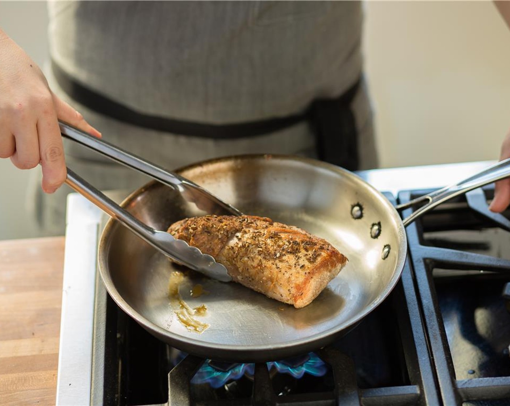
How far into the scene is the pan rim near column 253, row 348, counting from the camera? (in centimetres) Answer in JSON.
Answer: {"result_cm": 76}
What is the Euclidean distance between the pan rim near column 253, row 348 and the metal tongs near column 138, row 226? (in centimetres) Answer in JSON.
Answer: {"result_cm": 18}
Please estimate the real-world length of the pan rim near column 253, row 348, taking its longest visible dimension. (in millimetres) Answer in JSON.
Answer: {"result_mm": 252}
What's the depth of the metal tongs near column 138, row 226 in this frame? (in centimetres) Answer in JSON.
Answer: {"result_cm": 86}
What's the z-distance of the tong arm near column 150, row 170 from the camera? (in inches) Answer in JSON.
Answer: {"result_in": 35}
